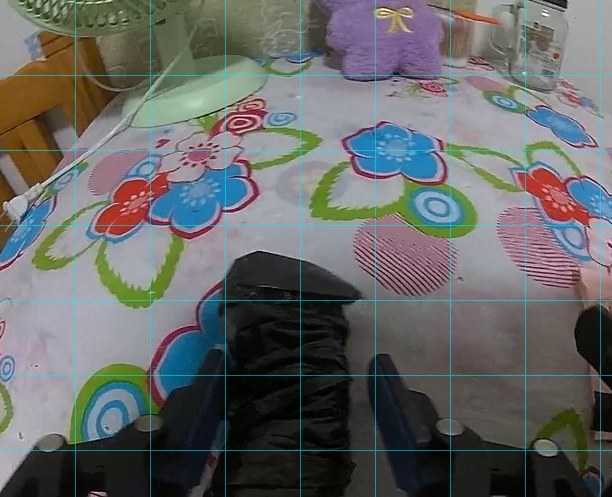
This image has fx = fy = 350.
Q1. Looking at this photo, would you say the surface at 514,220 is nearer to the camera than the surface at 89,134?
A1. Yes

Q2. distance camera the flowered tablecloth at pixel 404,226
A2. Approx. 18.2 cm

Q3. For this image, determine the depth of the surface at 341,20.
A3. Approx. 30.8 cm

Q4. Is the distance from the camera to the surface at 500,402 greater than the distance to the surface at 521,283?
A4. No

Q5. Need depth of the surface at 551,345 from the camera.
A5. Approx. 12.6 cm

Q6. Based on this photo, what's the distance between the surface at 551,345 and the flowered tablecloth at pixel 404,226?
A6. Approx. 10.0 cm

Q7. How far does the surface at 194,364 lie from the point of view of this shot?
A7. Approx. 13.6 cm

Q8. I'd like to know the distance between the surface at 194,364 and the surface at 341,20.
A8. Approx. 35.1 cm

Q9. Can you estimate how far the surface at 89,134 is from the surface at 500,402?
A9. Approx. 43.0 cm

